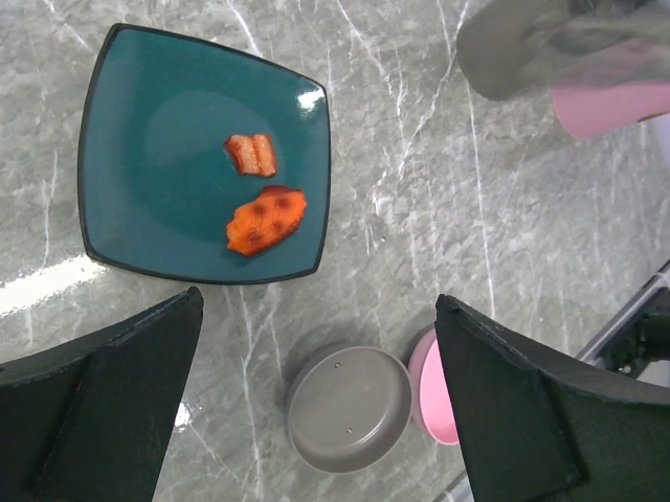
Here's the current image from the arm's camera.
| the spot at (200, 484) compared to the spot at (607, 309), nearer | spot at (200, 484) |
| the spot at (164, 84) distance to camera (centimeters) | 30.1 |
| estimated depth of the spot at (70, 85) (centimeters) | 28.9 |
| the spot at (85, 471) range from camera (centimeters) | 8.2 |
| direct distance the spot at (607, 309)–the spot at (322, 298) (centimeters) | 44.2 |
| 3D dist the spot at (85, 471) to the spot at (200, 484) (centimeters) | 26.3 |
